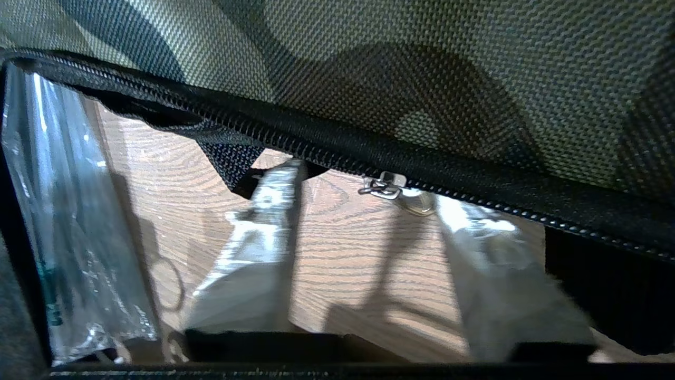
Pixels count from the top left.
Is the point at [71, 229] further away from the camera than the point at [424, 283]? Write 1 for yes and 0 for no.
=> 1
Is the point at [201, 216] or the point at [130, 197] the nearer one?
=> the point at [201, 216]
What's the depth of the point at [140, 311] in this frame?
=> 51.3 cm
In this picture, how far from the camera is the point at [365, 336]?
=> 32.4 cm
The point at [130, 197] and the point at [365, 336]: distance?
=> 36.1 cm
